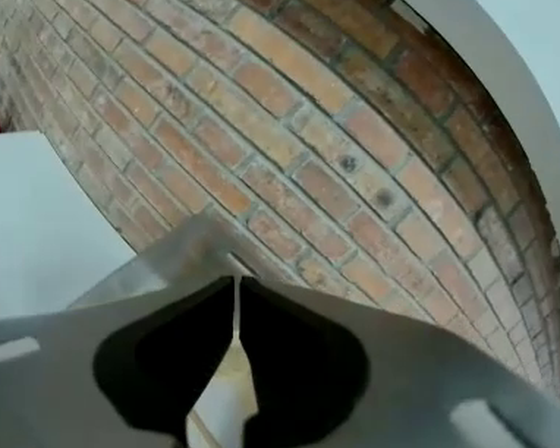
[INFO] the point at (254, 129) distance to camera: 0.326 m
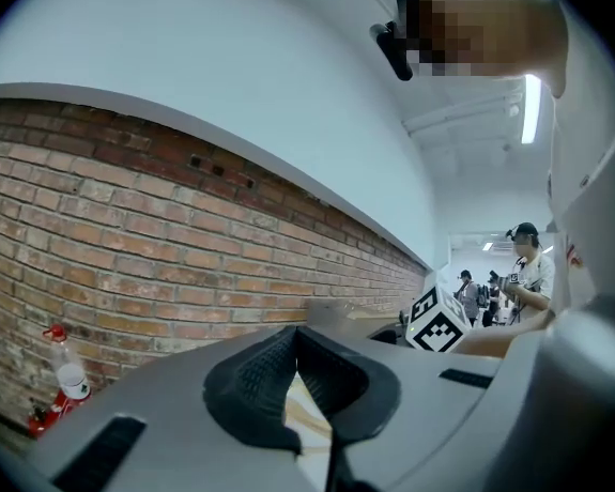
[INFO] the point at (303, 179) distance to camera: 0.553 m
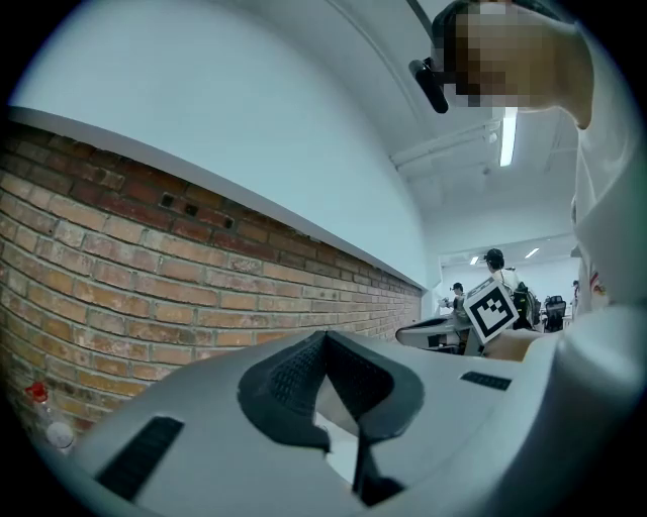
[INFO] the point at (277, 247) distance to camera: 0.552 m
